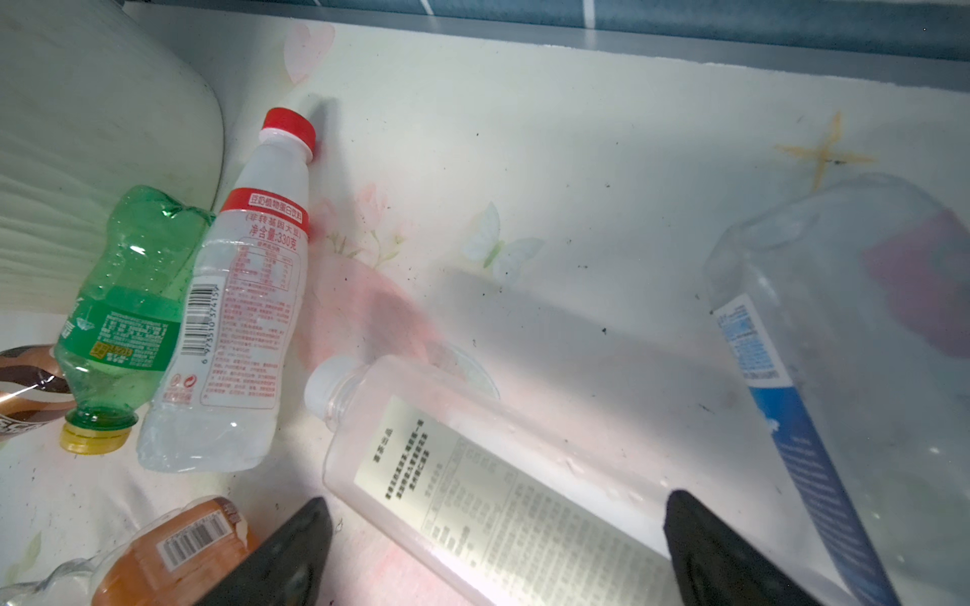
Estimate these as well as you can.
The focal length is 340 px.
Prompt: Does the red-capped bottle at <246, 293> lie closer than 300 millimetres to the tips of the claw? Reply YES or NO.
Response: YES

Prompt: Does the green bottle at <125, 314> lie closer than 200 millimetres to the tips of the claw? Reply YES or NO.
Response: NO

